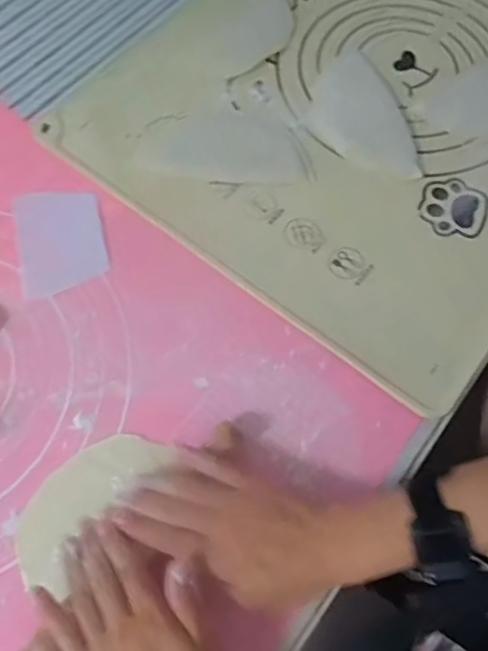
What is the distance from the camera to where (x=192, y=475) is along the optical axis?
1.313ft

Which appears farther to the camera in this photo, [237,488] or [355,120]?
[355,120]

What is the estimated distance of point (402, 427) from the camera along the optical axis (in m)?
0.454

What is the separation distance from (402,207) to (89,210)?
0.309 meters

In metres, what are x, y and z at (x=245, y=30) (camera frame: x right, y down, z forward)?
(0.002, -0.335, 0.637)

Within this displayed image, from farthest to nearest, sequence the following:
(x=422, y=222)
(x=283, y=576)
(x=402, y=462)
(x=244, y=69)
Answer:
(x=244, y=69) > (x=422, y=222) > (x=402, y=462) > (x=283, y=576)

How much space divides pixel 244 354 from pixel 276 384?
3.9 cm

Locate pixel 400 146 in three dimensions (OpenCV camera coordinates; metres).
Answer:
(0.162, -0.184, 0.571)

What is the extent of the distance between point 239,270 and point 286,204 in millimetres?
91

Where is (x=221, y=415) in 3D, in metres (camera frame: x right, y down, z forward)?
(-0.018, 0.075, 0.457)

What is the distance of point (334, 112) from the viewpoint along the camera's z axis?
597 millimetres

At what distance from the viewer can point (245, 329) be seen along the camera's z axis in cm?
49.3

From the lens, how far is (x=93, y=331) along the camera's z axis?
490 millimetres

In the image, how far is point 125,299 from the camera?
503 mm

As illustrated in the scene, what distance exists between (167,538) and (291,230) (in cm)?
30.8

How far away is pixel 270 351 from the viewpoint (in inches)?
19.11

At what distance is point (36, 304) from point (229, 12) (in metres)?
0.405

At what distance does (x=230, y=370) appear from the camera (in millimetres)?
475

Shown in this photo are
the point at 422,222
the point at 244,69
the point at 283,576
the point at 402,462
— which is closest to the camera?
the point at 283,576

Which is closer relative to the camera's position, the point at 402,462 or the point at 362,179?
the point at 402,462

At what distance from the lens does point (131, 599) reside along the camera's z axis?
1.172 feet

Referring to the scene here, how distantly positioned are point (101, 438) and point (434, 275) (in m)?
0.341

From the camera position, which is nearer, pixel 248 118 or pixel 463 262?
pixel 463 262
